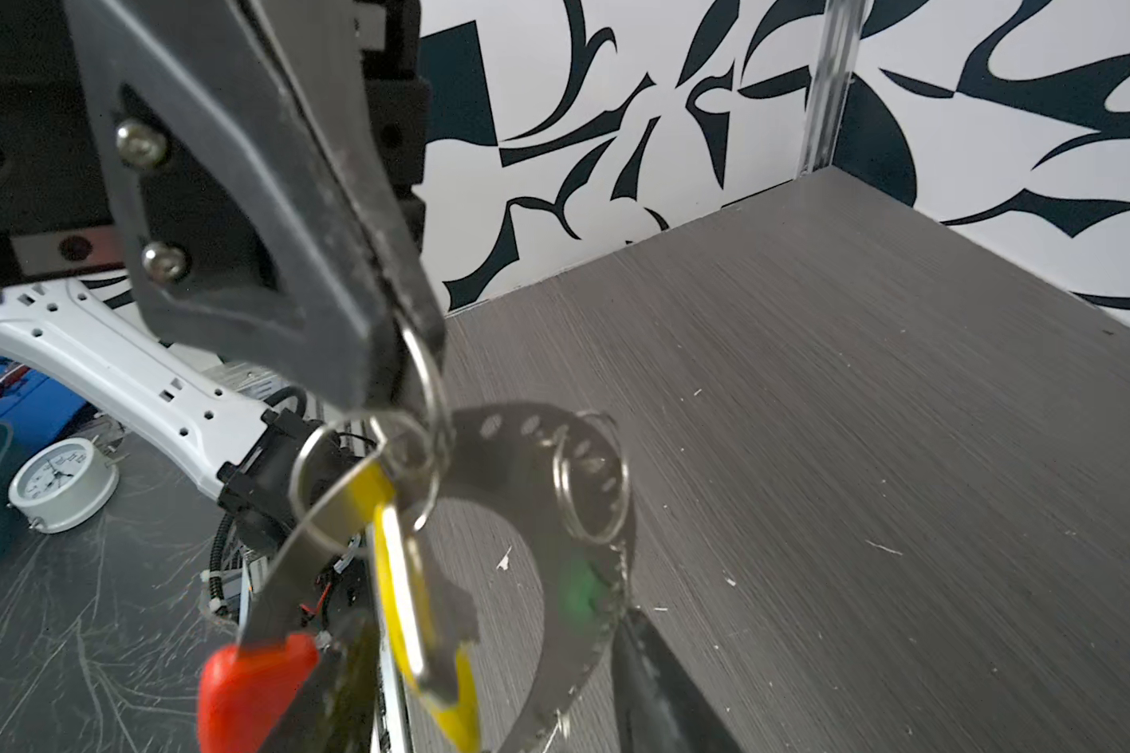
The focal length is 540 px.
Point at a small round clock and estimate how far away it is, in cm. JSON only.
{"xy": [62, 488], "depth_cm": 54.6}
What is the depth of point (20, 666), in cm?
47.1
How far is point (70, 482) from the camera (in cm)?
55.1
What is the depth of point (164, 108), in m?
0.078
